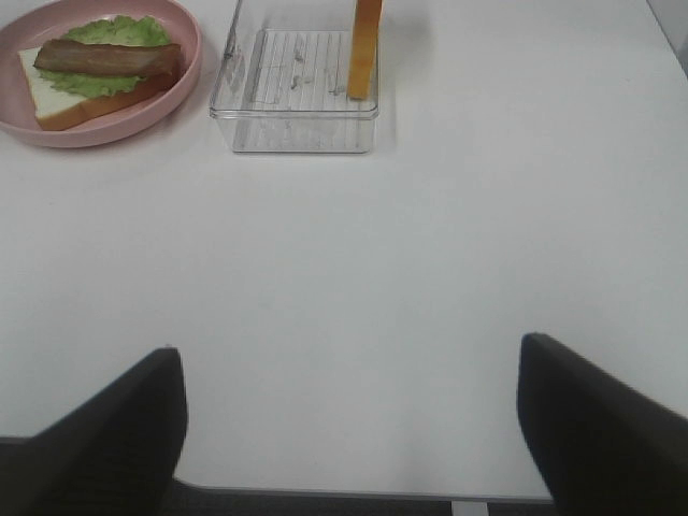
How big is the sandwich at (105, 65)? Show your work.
Actual size: about 12.6 cm
Opposite edges: (30, 93), (169, 42)
Size in pixels = sqrt((169 - 30)^2 + (93 - 42)^2) = 148 px
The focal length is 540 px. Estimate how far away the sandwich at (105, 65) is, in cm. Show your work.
Distance = focal length * actual size / size in pixels = 540 * 12.6 / 148 = 46.0 cm
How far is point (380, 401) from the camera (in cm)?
32.8
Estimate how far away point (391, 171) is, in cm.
43.4
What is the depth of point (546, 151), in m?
0.441
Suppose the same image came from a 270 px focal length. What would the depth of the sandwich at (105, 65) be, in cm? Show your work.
Distance = focal length * actual size / size in pixels = 270 * 12.6 / 148 = 23.0 cm
